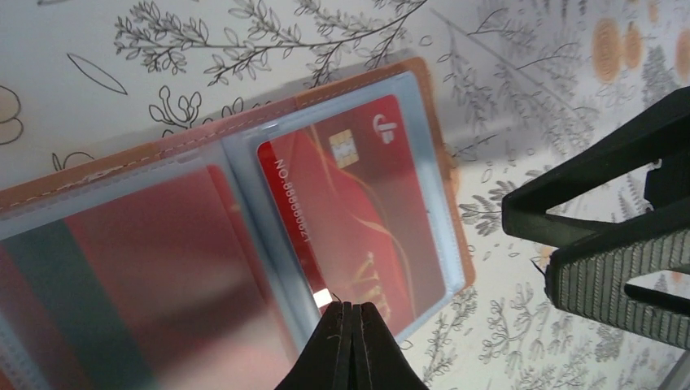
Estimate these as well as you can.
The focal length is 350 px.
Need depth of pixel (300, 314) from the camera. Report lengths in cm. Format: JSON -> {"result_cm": 11.1}
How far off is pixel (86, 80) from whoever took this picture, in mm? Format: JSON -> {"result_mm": 86}
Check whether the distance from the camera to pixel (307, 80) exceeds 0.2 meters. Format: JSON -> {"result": false}
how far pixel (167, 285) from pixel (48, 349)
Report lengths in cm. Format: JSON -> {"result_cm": 2.6}
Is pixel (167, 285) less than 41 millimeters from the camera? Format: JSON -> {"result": false}
